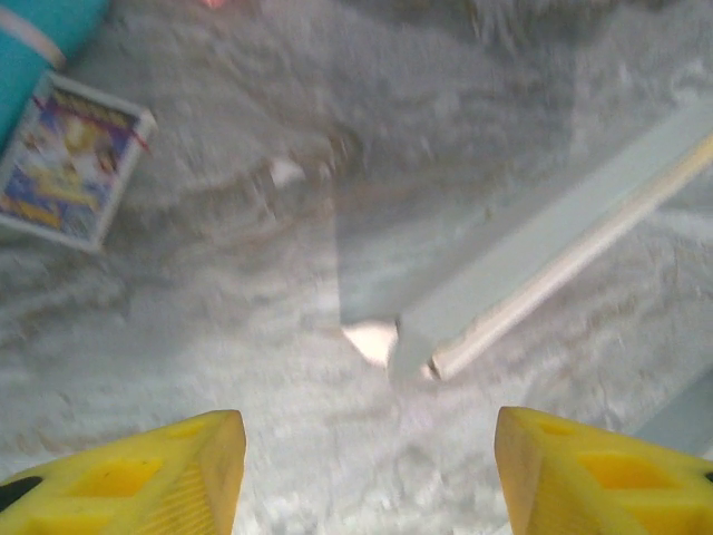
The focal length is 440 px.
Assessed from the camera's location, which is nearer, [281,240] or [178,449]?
[178,449]

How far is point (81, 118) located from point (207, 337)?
147mm

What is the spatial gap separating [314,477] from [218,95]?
258 millimetres

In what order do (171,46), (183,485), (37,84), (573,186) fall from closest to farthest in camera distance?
1. (183,485)
2. (573,186)
3. (37,84)
4. (171,46)

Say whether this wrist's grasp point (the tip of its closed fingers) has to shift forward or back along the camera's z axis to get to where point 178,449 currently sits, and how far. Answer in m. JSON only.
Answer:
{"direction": "back", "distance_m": 0.021}

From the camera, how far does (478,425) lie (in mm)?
311

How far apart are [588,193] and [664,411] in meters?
0.262

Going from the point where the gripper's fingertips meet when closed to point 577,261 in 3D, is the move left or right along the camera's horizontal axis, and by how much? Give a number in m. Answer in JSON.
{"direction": "right", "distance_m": 0.089}

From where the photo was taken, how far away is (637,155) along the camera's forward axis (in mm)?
198

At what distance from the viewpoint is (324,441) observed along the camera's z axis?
28.5cm

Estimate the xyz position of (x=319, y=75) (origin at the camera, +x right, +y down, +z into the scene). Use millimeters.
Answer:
(-30, -136, 306)

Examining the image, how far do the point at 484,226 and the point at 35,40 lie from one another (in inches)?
11.72

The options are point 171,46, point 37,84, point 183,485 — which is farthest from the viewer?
point 171,46

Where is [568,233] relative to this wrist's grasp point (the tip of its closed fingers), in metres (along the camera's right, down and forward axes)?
(0.084, -0.049, 0.087)

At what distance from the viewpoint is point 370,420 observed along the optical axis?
0.294 meters

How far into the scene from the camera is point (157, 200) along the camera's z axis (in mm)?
274

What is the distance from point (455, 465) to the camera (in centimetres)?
30.5

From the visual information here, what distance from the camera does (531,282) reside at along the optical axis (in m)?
0.172

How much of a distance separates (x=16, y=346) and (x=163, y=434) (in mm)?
238

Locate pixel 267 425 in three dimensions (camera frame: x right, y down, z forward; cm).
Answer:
(-6.0, 10.0, 27.8)

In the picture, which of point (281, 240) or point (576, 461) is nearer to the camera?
point (576, 461)

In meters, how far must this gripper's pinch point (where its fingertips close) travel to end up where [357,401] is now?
0.207

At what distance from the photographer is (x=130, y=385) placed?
0.857 feet

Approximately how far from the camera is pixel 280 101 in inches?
11.73

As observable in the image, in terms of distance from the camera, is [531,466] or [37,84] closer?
[531,466]

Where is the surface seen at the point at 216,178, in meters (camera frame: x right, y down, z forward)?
(-0.094, -0.058, 0.284)
